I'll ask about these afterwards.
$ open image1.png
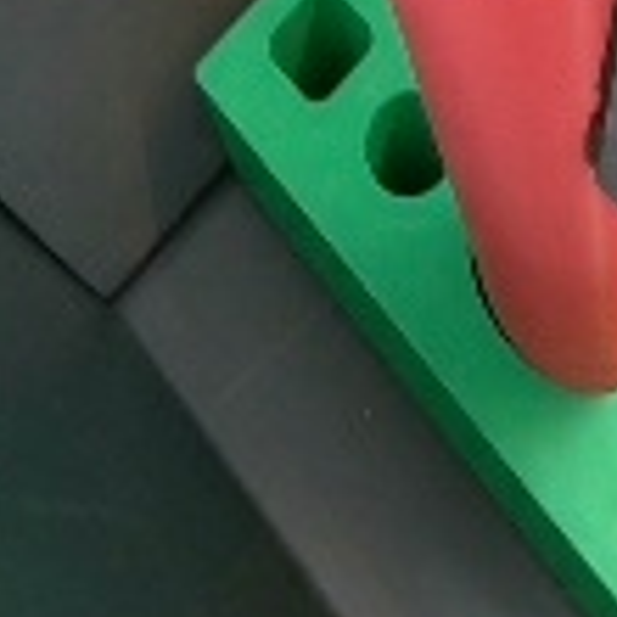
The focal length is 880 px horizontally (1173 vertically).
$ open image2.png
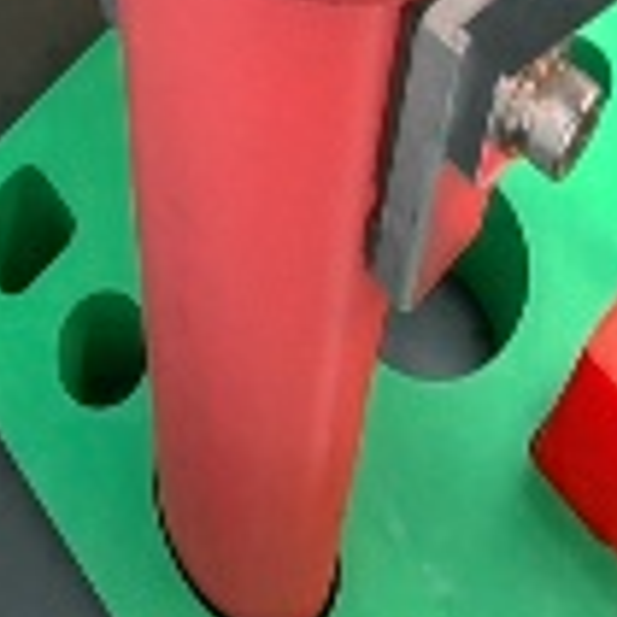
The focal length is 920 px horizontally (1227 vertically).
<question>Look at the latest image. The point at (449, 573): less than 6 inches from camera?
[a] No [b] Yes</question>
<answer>[a]</answer>
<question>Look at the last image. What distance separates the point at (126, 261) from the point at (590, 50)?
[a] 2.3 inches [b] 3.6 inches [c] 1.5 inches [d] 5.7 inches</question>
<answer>[d]</answer>
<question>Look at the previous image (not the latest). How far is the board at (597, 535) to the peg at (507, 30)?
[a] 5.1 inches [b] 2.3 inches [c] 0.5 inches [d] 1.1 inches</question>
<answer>[a]</answer>
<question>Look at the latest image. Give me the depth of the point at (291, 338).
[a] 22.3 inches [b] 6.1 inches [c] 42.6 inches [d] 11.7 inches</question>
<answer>[b]</answer>
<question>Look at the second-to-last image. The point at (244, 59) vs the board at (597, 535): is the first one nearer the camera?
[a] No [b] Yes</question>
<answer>[a]</answer>
